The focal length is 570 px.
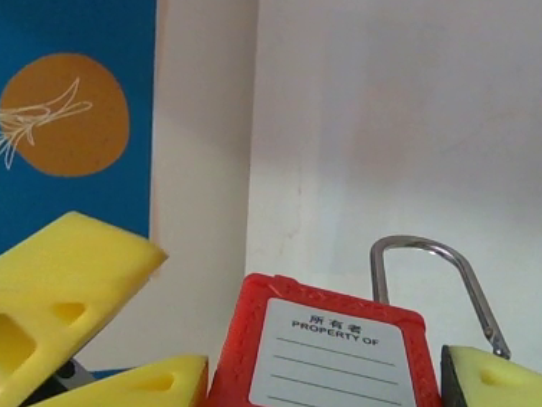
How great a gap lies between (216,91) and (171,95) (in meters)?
0.063

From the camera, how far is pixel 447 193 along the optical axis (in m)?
0.344

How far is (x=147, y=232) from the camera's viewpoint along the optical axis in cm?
80.3

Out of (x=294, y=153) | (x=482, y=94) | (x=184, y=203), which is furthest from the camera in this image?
(x=184, y=203)

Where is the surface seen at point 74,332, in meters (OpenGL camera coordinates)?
(-0.037, -0.024, -0.110)

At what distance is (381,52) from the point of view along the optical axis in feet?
1.394

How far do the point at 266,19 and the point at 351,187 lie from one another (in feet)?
1.120

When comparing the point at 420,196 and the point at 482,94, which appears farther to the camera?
the point at 420,196

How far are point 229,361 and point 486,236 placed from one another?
0.253m

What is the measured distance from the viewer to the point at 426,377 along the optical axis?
0.298ft

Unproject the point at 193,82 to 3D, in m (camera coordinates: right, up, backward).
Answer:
(-0.108, 0.169, -0.796)

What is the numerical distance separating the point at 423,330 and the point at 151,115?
725 millimetres

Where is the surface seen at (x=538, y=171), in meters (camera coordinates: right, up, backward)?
(0.133, 0.016, -0.270)

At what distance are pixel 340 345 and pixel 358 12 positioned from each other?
0.418 m

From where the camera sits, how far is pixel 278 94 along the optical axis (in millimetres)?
671

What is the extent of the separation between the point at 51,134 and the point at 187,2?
25.5cm

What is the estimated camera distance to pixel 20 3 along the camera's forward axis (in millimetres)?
727

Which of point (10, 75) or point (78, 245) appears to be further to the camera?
point (10, 75)

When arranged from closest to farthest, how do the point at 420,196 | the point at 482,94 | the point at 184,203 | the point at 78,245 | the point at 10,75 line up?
the point at 78,245, the point at 482,94, the point at 420,196, the point at 10,75, the point at 184,203

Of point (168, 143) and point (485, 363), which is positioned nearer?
point (485, 363)

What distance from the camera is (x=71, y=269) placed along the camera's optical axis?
0.114m

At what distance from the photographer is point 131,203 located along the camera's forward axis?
792mm

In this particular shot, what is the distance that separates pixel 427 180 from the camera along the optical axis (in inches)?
14.38
